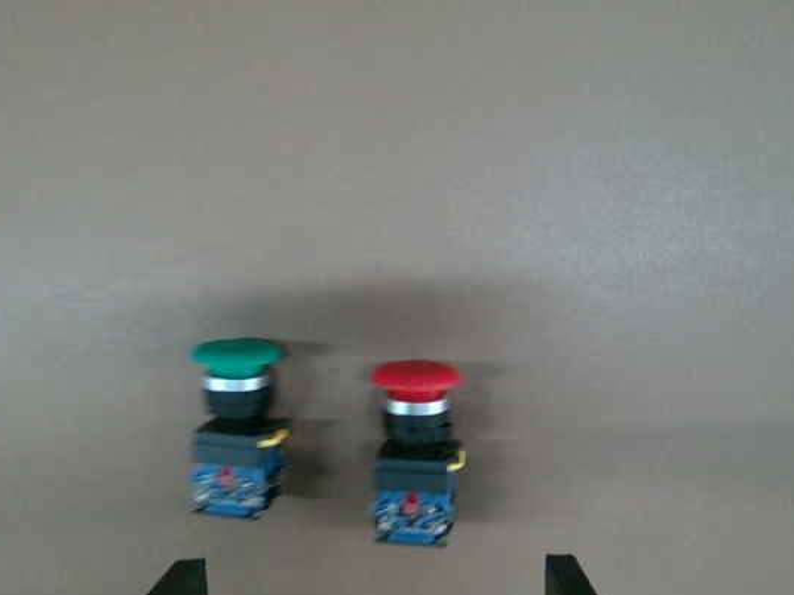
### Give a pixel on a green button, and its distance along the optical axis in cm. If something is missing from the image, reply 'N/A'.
x=238, y=428, 26.7 cm

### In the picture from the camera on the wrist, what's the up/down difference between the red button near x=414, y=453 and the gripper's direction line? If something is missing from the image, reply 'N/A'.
The TCP, moving up or down in the tool frame to center on the red button near x=414, y=453, needs to go 0.7 cm up.

